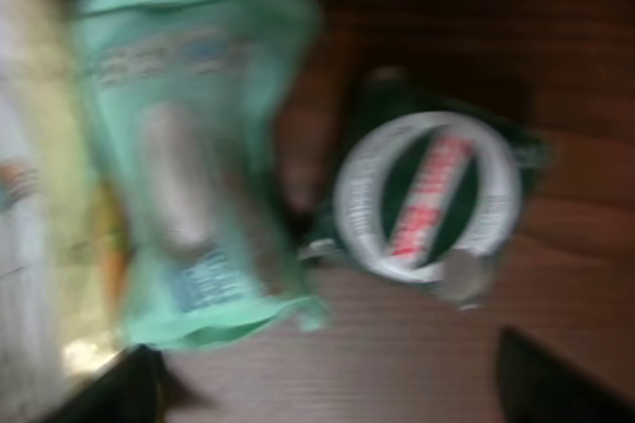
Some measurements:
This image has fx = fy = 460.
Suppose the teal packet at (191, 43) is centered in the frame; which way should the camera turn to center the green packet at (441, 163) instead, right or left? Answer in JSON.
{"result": "right"}

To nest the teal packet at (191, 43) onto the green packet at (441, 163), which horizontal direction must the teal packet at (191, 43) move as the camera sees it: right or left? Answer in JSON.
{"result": "right"}

